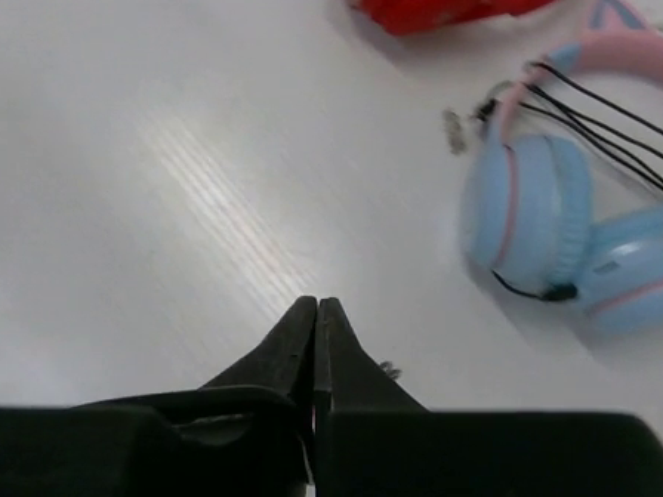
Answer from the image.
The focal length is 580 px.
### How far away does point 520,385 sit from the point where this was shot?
Around 34.1 cm.

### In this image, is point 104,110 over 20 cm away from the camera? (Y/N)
Y

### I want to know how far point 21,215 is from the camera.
Looks like 35.7 cm.

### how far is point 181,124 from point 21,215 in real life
It's about 11.2 cm.

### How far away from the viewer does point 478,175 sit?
About 31.2 cm from the camera.

